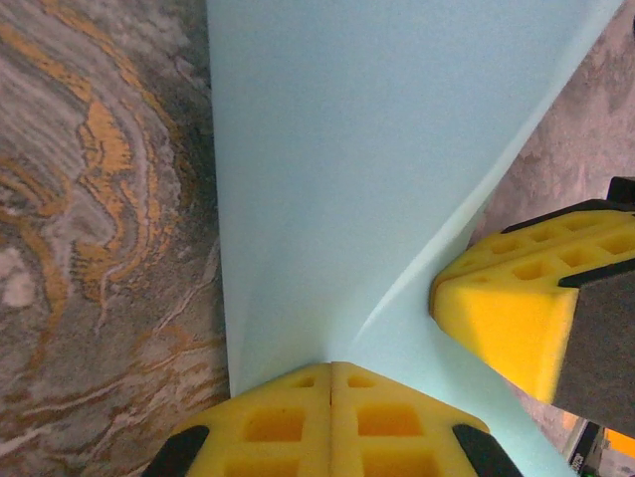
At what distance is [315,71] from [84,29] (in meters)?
0.04

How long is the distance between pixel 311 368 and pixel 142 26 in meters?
0.07

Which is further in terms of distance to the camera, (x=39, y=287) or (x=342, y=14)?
(x=342, y=14)

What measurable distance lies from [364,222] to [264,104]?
37 millimetres

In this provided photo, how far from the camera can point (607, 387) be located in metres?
0.10

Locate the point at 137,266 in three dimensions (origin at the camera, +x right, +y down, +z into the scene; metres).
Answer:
(-0.028, 0.004, 0.062)

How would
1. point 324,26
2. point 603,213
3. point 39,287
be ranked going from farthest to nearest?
point 603,213 → point 324,26 → point 39,287

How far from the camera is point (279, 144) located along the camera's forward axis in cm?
7.4

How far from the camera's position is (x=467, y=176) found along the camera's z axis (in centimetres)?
12.0

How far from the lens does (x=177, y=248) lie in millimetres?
66

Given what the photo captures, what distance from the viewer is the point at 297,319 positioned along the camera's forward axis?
8.4 cm

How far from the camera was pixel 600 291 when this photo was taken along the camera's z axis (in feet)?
0.30

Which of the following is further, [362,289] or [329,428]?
[362,289]

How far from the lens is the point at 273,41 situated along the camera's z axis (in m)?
0.07

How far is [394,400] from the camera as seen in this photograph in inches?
2.79

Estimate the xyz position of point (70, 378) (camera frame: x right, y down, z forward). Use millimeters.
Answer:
(-36, 21, 57)

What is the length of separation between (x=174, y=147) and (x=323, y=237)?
3.6 cm

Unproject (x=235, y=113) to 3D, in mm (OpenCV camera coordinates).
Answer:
(-14, -22, 68)

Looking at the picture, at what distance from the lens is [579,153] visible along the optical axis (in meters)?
0.23

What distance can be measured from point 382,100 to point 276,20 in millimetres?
30

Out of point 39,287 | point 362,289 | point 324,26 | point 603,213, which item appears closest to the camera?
point 39,287

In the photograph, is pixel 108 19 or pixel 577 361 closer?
pixel 108 19
